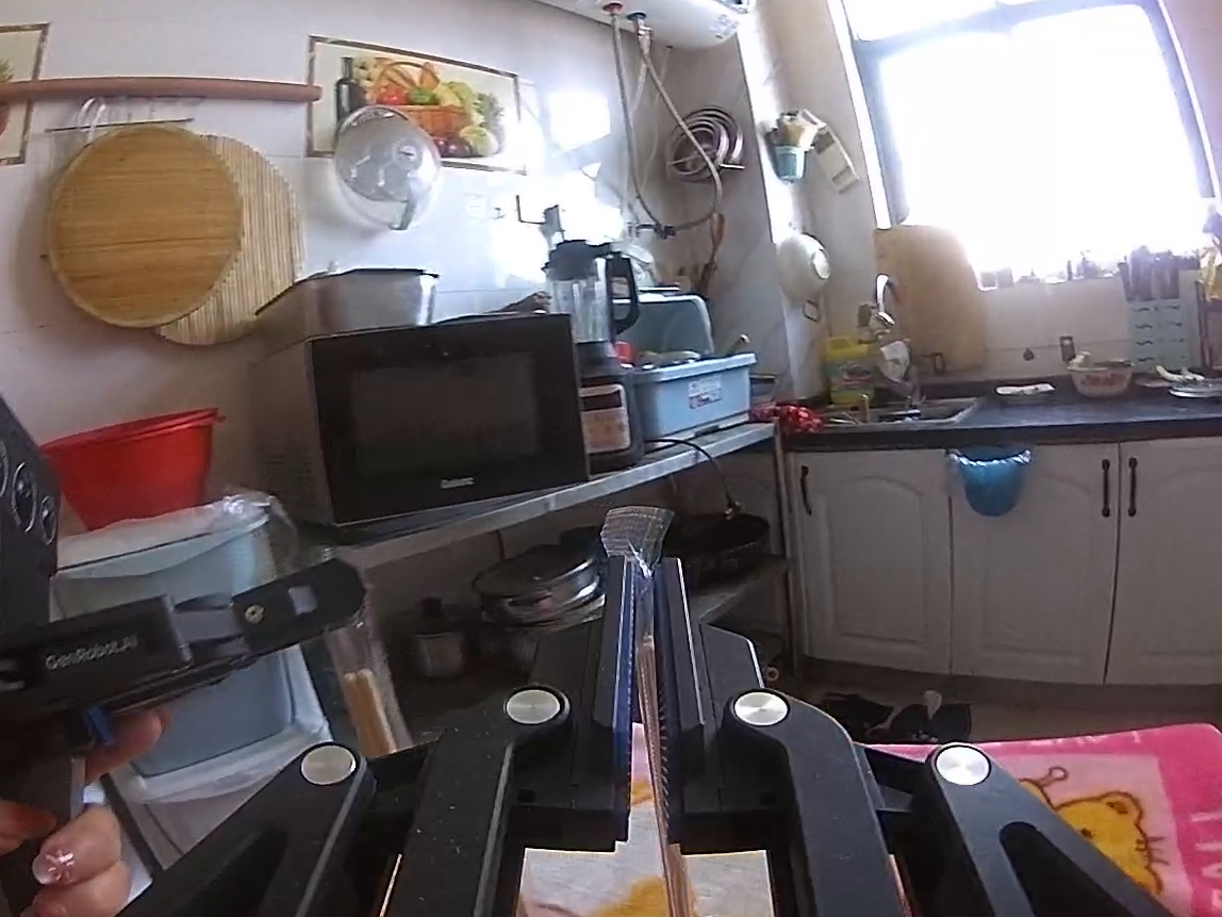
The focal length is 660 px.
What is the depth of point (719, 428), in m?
1.546
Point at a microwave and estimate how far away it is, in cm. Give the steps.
Pixel: (379, 421)
Edges: (403, 326), (433, 507)
Apparent size = √((433 - 403)² + (507 - 326)²) = 183 px
Real size ≈ 25.2 cm
Distance from the camera = focal length · real size / apparent size = 660 · 25.2 / 183 = 90.9 cm
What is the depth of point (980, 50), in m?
1.696
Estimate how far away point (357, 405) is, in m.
0.821
